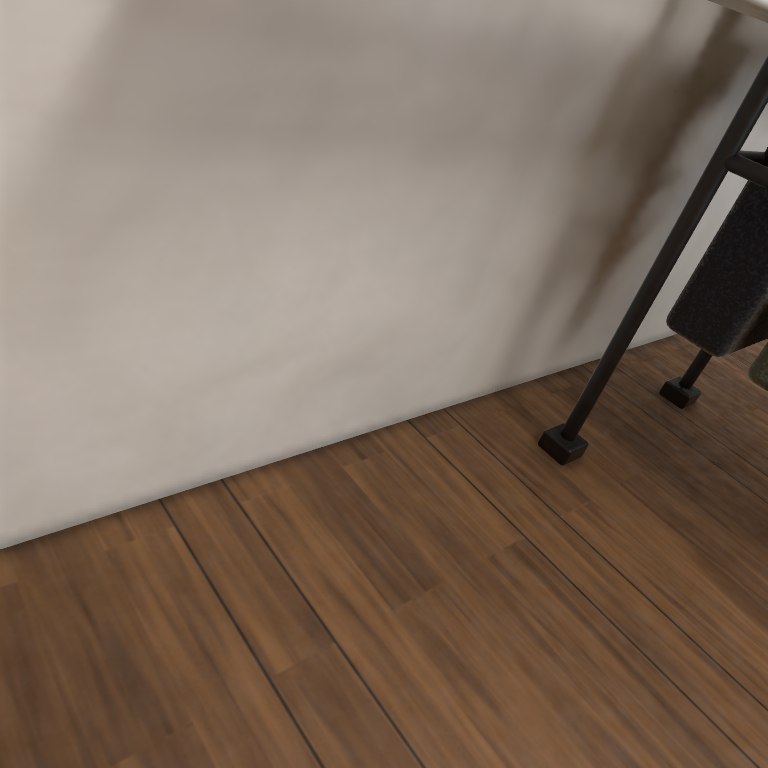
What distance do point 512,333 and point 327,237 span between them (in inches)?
32.28

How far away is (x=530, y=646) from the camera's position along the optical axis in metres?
1.295

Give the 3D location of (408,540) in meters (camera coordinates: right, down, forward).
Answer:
(0.054, 0.345, 1.435)

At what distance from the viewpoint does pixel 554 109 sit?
1.381 m

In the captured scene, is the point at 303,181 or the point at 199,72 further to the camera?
the point at 303,181

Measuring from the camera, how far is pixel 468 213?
1412mm

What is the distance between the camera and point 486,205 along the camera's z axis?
143.4 cm

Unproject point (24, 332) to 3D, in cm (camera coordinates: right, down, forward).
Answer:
(-52.3, -7.5, 94.6)

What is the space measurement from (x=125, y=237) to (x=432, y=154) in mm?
594

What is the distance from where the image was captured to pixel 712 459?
6.667ft

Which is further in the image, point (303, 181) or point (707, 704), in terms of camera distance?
point (707, 704)

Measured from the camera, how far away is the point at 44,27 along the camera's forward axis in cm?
74.1

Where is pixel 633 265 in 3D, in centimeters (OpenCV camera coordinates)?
(79.9, -38.0, 208.6)

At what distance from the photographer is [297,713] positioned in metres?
1.070

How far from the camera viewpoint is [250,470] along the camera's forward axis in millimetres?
1479

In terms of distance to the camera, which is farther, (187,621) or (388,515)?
(388,515)

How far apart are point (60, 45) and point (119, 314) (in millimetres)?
392

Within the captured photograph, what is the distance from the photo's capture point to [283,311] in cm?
124.5

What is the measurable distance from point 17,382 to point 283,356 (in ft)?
1.600

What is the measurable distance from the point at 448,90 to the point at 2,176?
2.432ft

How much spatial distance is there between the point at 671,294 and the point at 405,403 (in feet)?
4.290

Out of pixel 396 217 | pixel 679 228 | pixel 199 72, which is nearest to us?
pixel 199 72

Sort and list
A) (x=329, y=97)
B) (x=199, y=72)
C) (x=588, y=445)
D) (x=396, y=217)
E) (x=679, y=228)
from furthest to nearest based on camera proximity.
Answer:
(x=588, y=445), (x=679, y=228), (x=396, y=217), (x=329, y=97), (x=199, y=72)
